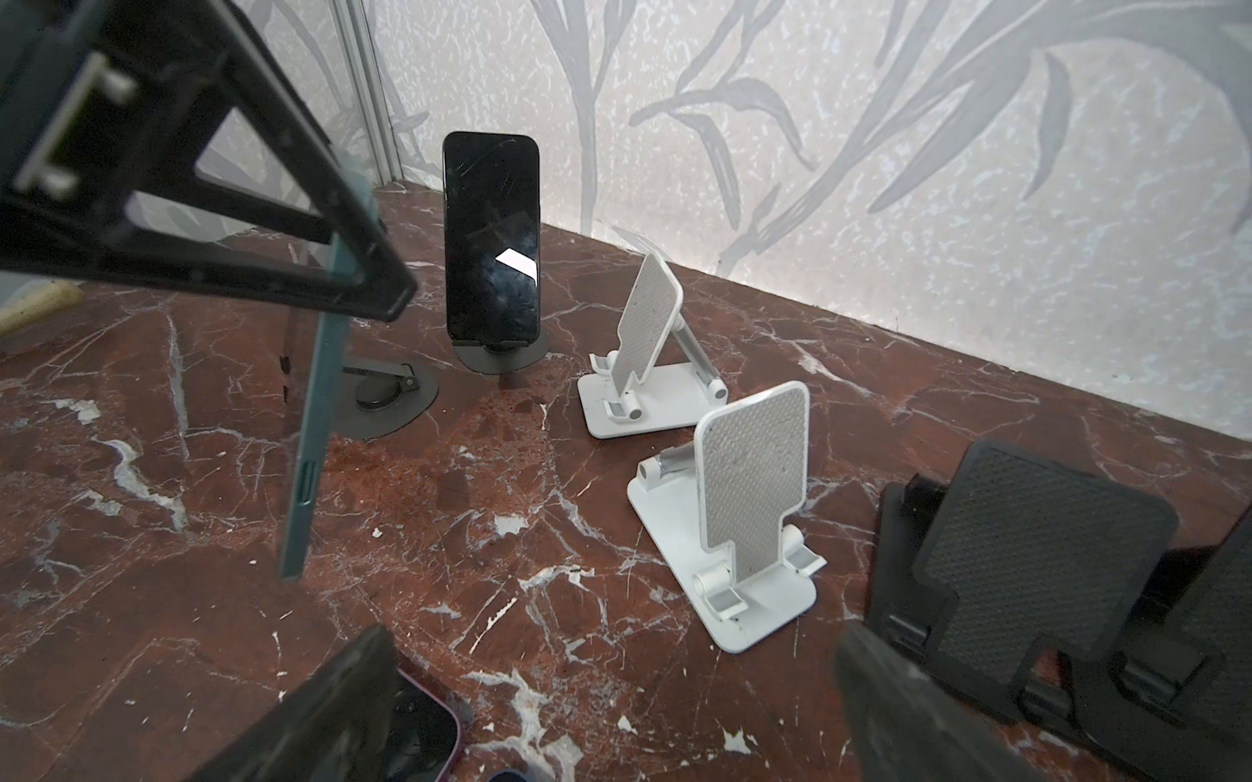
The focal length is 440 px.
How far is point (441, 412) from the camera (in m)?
0.339
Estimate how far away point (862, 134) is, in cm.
41.5
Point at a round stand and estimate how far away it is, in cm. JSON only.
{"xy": [493, 362], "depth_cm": 38.3}
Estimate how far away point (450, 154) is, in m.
0.329
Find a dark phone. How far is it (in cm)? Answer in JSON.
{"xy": [489, 161], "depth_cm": 33.2}
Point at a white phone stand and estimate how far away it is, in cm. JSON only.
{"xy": [636, 397], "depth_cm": 31.6}
